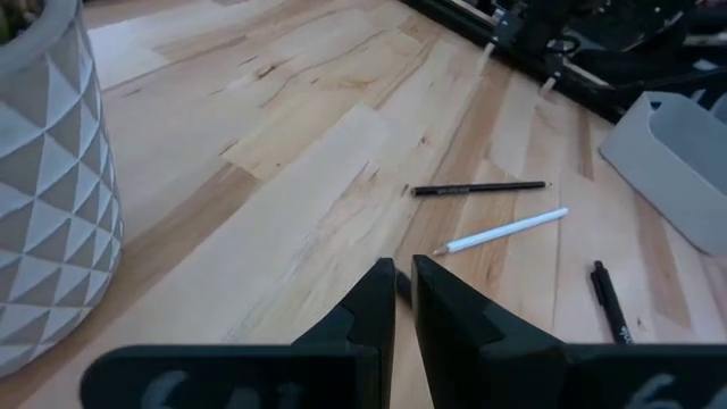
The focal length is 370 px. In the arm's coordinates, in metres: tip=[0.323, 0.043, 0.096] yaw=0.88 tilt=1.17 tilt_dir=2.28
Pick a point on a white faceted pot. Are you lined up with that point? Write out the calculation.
White faceted pot: pixel (61, 227)
Going straight down, the gripper lands at: (310, 388)
Gap right in the picture ≈ -0.102 m
Gap up in the picture ≈ 0.013 m
Picture right, in the arm's axes = (cos(yaw), sin(yaw)) = (cos(0.88), sin(0.88)) = (0.637, 0.771)
Picture up, in the arm's axes = (-sin(yaw), cos(yaw)) = (-0.771, 0.637)
Move = gap right × picture right + gap up × picture up = -0.102 × (0.637, 0.771) + 0.013 × (-0.771, 0.637) = (-0.075, -0.070) m
Target = tip + move = (0.323, 0.043) + (-0.075, -0.070) = (0.248, -0.027) m
Length of the move = √((-0.075)² + (-0.070)²) = 0.103 m
Lined up (within 0.02 m)? 0.103 ≥ 0.02, so no
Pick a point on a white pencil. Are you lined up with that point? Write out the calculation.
White pencil: pixel (456, 245)
Going straight down, the gripper lands at: (310, 388)
Gap right in the picture ≈ 0.093 m
Gap up in the picture ≈ 0.107 m
Picture right, in the arm's axes = (cos(yaw), sin(yaw)) = (cos(0.88), sin(0.88)) = (0.637, 0.771)
Picture up, in the arm's axes = (-sin(yaw), cos(yaw)) = (-0.771, 0.637)
Move = gap right × picture right + gap up × picture up = 0.093 × (0.637, 0.771) + 0.107 × (-0.771, 0.637) = (-0.023, 0.140) m
Target = tip + move = (0.323, 0.043) + (-0.023, 0.140) = (0.300, 0.183) m
Length of the move = √((-0.023)² + 0.140²) = 0.142 m
Lined up (within 0.02 m)? 0.142 ≥ 0.02, so no
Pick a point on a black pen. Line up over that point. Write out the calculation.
Black pen: pixel (599, 276)
Going straight down, the gripper lands at: (310, 388)
Gap right in the picture ≈ 0.229 m
Gap up in the picture ≈ 0.111 m
Picture right, in the arm's axes = (cos(yaw), sin(yaw)) = (cos(0.88), sin(0.88)) = (0.637, 0.771)
Picture up, in the arm's axes = (-sin(yaw), cos(yaw)) = (-0.771, 0.637)
Move = gap right × picture right + gap up × picture up = 0.229 × (0.637, 0.771) + 0.111 × (-0.771, 0.637) = (0.060, 0.247) m
Target = tip + move = (0.323, 0.043) + (0.060, 0.247) = (0.383, 0.290) m
Length of the move = √(0.060² + 0.247²) = 0.254 m
Lined up before moving (within 0.02 m)? 0.254 ≥ 0.02, so no
